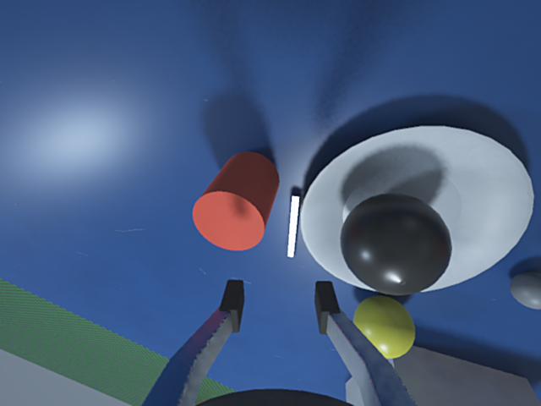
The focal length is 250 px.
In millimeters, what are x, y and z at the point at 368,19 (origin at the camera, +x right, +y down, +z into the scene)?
(53, -101, 139)

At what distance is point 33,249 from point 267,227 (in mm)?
333

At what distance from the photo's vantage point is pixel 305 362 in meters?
0.37

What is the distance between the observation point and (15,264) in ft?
1.22

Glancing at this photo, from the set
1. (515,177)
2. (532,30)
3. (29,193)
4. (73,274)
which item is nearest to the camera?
(532,30)

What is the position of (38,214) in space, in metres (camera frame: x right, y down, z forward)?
(-0.269, 0.013, 0.294)

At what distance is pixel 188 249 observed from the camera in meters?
0.28

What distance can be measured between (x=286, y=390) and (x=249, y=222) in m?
0.11

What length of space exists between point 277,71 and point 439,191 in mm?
140

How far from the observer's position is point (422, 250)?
0.14 meters

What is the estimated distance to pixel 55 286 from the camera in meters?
0.39

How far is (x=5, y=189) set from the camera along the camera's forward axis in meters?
0.28

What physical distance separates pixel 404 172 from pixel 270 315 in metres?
0.23

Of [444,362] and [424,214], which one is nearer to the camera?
[424,214]

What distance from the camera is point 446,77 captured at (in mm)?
147

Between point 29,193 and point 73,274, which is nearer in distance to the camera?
point 29,193

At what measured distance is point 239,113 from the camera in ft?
0.60
